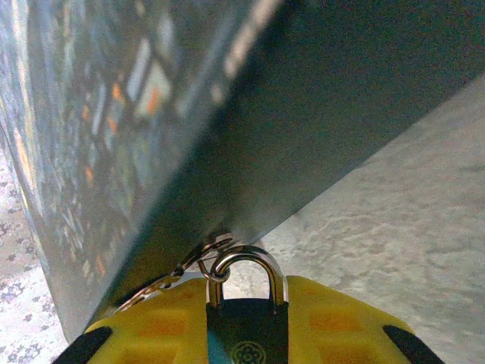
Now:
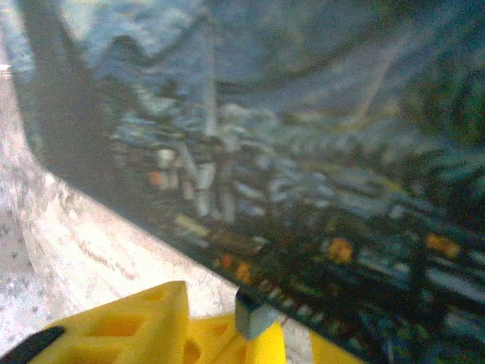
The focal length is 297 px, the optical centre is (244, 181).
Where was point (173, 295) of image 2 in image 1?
moved
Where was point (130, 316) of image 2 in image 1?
moved
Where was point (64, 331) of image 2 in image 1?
on the gripper
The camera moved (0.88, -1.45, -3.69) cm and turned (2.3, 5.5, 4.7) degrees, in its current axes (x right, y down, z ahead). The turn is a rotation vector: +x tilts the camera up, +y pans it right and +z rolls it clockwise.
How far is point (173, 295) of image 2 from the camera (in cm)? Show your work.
Match in image 1: it moved, so can't triangulate
Depth by eye ≈ 8.1 cm
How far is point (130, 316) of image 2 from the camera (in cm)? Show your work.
Match in image 1: it moved, so can't triangulate
Depth by eye ≈ 7.1 cm
